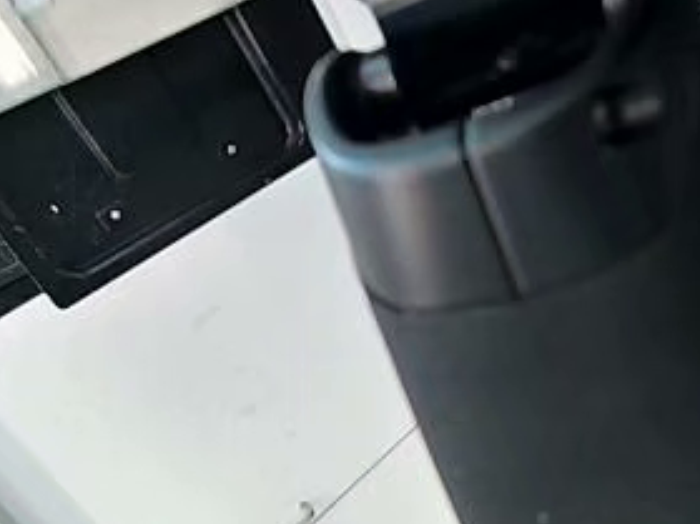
- Need depth of the spot at pixel (x=297, y=239) from the camera. Report lengths in cm. Answer in JSON.
- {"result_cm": 119.9}
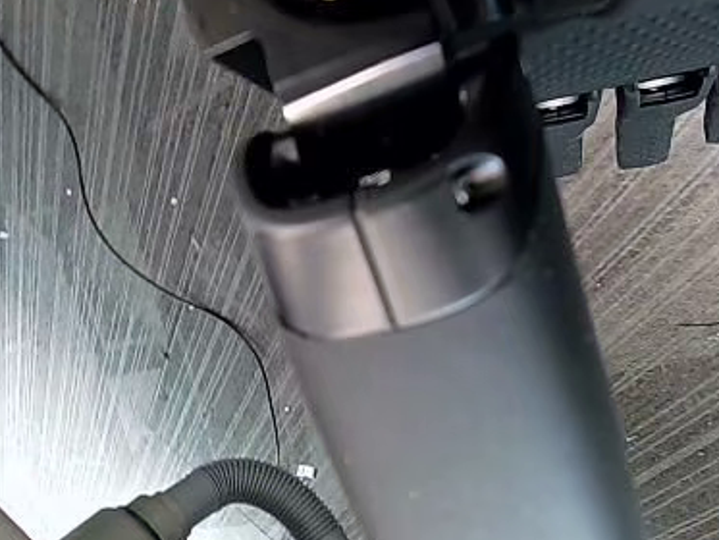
- Need depth of the spot at pixel (x=355, y=41) from the camera. Report lengths in cm. Answer in JSON.
- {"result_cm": 5.1}
